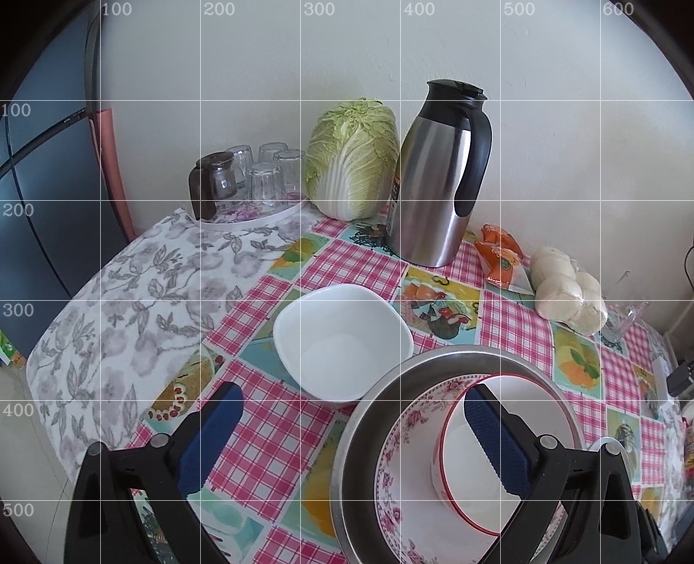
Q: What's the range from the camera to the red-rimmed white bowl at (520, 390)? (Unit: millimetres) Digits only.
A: 160
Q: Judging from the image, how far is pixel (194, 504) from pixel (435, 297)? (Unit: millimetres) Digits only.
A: 369
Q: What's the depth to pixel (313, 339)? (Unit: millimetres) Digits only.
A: 277
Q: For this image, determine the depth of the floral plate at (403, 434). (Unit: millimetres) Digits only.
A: 181
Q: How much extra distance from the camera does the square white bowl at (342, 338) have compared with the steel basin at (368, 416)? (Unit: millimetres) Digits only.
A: 110
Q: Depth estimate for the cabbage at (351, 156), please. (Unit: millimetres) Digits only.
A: 339
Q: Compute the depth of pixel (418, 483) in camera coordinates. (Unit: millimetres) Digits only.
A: 169
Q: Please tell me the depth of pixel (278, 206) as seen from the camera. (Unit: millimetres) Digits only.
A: 448
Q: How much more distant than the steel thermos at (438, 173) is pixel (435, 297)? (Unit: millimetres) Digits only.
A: 49
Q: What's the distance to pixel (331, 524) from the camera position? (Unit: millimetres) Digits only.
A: 165
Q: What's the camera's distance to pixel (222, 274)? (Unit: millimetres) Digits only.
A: 349
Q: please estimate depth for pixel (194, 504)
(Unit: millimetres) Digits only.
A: 156
